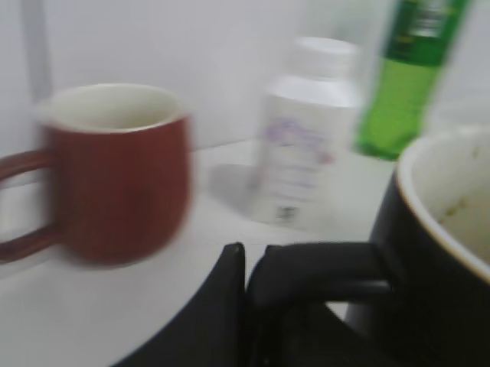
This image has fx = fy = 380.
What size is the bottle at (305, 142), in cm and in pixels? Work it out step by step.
True size ≈ 12.3 cm
Opposite edges: (291, 226), (323, 38)
Apparent size = √((323 - 291)² + (226 - 38)²) = 191 px
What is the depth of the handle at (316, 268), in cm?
7.9
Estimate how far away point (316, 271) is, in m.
0.074
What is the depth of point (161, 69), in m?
0.308
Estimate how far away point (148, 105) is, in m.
0.244
